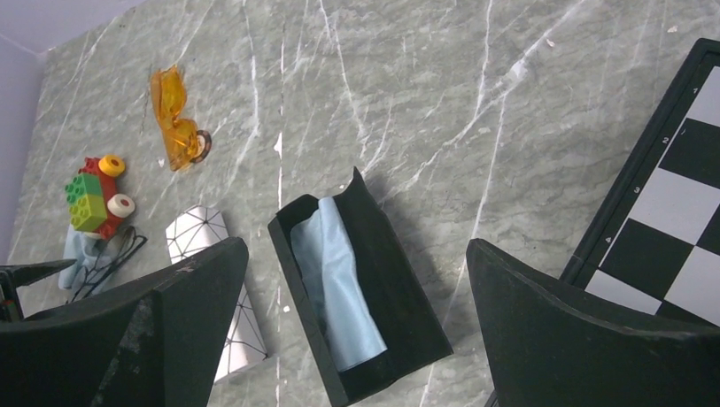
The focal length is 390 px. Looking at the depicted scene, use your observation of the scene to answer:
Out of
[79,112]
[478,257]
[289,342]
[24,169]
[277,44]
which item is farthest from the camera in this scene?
[24,169]

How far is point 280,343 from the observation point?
34.6 centimetres

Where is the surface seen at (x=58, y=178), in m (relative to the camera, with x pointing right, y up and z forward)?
(-0.446, 0.037, 0.571)

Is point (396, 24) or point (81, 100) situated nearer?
point (396, 24)

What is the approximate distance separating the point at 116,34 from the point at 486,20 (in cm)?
55.5

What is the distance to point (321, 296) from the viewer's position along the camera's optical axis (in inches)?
12.98

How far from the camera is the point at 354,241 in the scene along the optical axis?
1.048 feet

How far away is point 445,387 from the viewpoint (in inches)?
10.95

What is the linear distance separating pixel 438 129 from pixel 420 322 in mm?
156

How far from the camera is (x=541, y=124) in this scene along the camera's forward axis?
28.6 cm

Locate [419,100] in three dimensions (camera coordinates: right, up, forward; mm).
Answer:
(52, 91, 335)

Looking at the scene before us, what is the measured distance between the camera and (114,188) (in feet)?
1.591

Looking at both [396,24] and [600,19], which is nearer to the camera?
[600,19]

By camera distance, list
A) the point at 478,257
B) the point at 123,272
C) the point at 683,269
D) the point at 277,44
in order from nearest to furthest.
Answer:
1. the point at 478,257
2. the point at 683,269
3. the point at 277,44
4. the point at 123,272

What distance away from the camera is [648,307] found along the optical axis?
0.715ft

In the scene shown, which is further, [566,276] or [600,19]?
[600,19]

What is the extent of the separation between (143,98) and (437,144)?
41.9cm

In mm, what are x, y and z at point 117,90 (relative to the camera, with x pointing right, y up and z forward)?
(-347, 161, 550)

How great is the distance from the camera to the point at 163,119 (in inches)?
18.52

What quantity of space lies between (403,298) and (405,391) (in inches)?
2.76

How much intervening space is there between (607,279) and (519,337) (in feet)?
0.565

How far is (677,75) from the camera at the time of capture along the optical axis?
0.776ft

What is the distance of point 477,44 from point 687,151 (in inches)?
6.80
